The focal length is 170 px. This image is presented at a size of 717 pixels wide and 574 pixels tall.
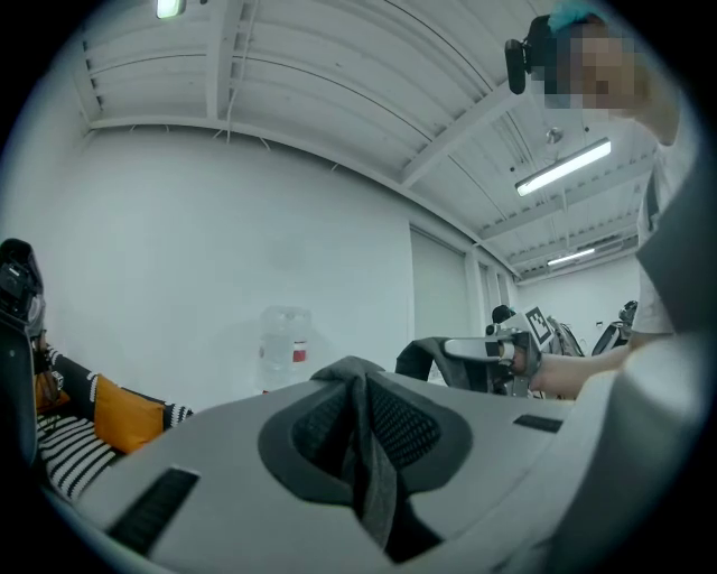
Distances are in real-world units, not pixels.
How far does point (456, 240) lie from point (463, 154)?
4.641ft

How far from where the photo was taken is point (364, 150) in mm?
1425

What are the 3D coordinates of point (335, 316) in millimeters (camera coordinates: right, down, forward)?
(-139, 229, 1169)

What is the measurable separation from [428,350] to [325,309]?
0.999 metres

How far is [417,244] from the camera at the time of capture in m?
2.101

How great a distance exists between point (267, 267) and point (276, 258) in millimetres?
87

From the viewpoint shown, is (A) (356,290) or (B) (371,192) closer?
(A) (356,290)

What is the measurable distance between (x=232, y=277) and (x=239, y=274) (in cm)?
4.6

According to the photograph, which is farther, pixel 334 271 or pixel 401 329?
pixel 401 329

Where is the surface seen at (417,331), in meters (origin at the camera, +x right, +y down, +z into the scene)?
(0.675, 0.513, 1.738)

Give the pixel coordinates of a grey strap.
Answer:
(376,492)

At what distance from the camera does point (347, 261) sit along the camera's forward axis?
1.320m

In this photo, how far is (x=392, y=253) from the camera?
5.215 feet

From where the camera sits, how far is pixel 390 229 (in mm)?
1657

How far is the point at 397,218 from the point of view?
1762 mm

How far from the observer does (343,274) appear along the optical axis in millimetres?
1277

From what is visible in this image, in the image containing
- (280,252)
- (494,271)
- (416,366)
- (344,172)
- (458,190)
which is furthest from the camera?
(494,271)

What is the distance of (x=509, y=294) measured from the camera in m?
3.332
